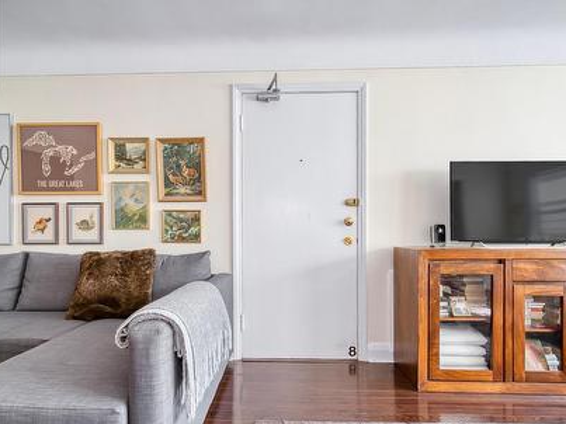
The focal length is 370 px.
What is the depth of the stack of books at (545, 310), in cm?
220.7
